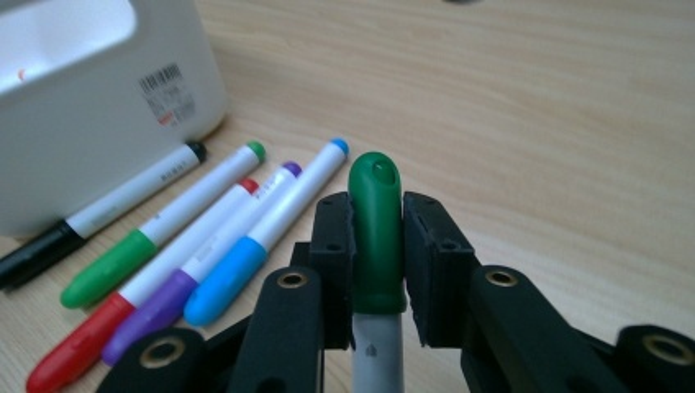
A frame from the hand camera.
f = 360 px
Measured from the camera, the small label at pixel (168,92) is 213mm away.
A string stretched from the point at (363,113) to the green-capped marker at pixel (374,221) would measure 182mm.
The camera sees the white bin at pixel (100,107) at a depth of 189mm.
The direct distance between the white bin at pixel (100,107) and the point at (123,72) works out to 22mm.
